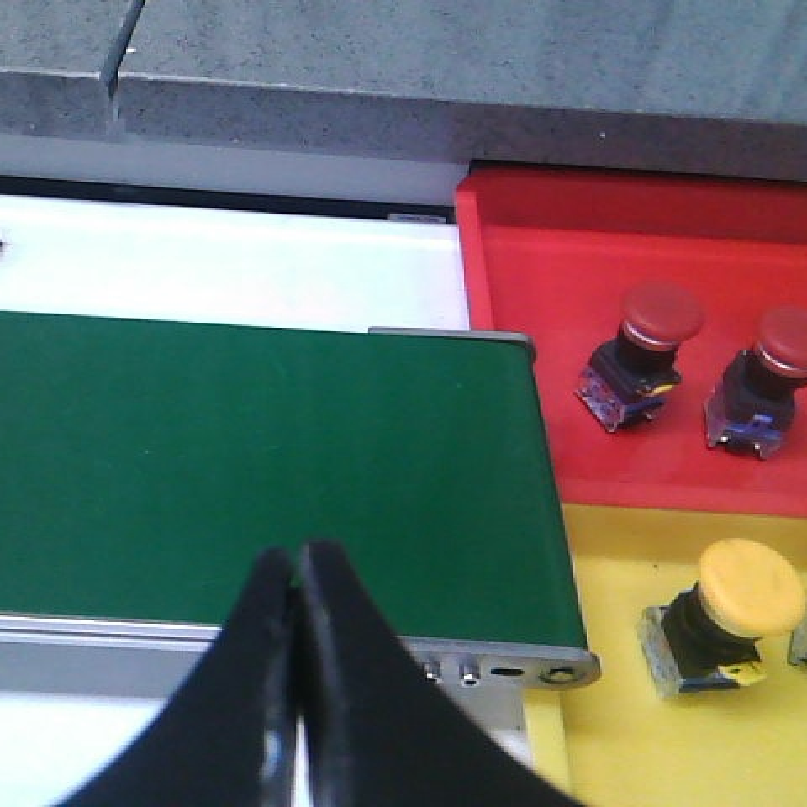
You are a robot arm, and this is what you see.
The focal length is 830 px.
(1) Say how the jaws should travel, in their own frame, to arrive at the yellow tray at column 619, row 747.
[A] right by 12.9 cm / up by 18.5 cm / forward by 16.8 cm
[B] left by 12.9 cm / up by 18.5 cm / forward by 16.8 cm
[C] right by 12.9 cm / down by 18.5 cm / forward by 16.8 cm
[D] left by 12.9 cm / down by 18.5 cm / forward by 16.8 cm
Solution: [C] right by 12.9 cm / down by 18.5 cm / forward by 16.8 cm
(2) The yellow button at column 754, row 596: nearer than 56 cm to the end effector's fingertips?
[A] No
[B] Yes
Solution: [B] Yes
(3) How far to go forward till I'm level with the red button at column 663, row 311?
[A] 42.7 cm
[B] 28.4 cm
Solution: [B] 28.4 cm
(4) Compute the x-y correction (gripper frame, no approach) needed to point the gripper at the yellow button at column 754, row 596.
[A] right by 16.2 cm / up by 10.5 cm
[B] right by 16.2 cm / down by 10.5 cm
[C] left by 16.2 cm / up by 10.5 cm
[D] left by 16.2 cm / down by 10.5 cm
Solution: [B] right by 16.2 cm / down by 10.5 cm
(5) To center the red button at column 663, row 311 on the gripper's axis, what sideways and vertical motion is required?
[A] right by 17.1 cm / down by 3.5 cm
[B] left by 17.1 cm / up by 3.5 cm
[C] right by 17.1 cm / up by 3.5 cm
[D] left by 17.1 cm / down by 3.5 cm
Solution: [A] right by 17.1 cm / down by 3.5 cm
